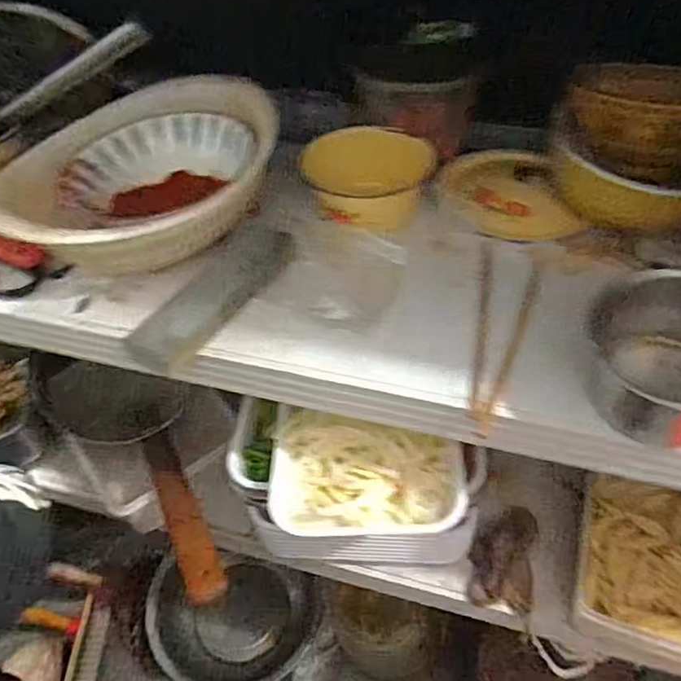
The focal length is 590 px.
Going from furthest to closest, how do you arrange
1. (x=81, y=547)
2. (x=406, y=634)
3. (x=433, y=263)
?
(x=81, y=547), (x=406, y=634), (x=433, y=263)

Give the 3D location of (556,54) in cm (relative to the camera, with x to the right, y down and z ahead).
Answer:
(22.8, -30.1, 61.3)

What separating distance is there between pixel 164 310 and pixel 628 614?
658mm

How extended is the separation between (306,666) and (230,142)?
109.8 cm

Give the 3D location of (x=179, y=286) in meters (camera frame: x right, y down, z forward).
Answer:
(-0.158, -0.054, 0.595)

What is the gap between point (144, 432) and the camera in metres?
0.938

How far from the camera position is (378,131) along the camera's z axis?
2.161 feet

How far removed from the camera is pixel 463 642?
3.895ft

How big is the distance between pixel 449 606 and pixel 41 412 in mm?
672

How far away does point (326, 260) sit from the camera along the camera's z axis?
0.623m

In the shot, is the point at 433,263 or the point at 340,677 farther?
the point at 340,677

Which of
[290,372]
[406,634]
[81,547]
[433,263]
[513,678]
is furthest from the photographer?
[81,547]

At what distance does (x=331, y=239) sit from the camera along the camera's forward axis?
2.084 ft

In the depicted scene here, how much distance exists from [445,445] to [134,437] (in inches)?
21.23

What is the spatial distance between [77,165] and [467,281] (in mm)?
437

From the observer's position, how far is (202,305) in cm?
58.0

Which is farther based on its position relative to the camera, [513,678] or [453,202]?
[513,678]

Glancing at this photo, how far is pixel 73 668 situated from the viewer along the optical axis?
1331 mm

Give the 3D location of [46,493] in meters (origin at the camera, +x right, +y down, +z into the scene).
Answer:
(-0.447, 0.233, 0.930)

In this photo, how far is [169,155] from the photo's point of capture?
0.706 m

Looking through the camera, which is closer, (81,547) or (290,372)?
(290,372)

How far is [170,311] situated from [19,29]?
0.647 metres

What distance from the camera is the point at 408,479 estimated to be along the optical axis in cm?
62.7
